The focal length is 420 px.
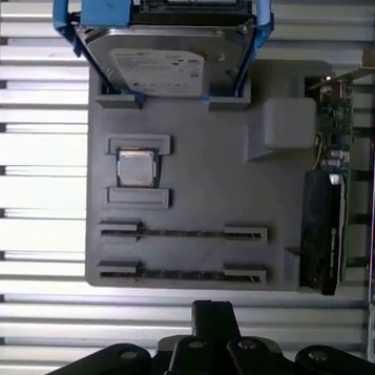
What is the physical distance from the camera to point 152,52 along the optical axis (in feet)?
0.837

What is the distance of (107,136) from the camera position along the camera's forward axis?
36.3 cm

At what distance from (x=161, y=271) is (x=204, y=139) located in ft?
0.406

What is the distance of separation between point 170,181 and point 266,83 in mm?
122

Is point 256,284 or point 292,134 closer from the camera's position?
point 292,134

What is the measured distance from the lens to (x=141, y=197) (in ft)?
1.196

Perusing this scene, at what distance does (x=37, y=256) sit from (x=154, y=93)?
0.600 feet

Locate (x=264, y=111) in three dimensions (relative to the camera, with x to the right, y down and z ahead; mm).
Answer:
(44, -44, 240)

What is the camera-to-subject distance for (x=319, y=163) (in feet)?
1.065

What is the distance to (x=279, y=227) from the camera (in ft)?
1.214

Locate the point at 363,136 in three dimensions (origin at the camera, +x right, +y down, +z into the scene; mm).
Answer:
(159, -46, 377)

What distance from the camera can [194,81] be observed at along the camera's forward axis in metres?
0.313

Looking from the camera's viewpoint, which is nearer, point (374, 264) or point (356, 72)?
point (356, 72)

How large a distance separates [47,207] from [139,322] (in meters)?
0.135

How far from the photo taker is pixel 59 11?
214 mm

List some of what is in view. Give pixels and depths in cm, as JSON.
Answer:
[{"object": "grey holder tray", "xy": [210, 193], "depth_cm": 37.0}, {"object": "ram", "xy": [183, 233], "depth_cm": 36.9}, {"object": "small square processor", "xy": [136, 167], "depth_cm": 36.2}, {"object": "hard drive", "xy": [161, 62], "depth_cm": 27.3}, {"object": "upright expansion card", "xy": [322, 235], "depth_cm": 30.6}]

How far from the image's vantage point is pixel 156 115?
1.210 feet

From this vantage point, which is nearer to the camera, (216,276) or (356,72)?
(356,72)
